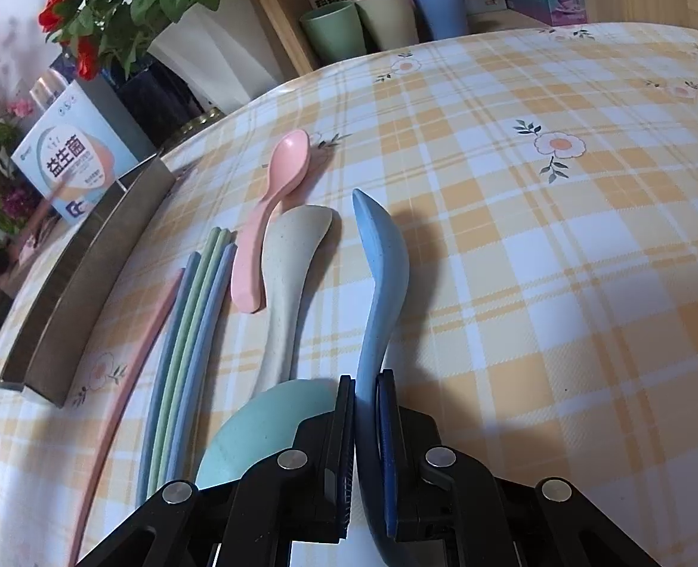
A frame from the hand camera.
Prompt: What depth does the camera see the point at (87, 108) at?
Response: 45.9 centimetres

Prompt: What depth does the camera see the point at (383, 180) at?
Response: 21.0 centimetres

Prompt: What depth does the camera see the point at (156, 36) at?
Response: 32.3 centimetres

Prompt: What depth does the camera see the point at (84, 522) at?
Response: 13.4 centimetres

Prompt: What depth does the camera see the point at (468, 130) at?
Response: 21.3 centimetres

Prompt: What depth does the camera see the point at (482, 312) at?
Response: 13.0 centimetres

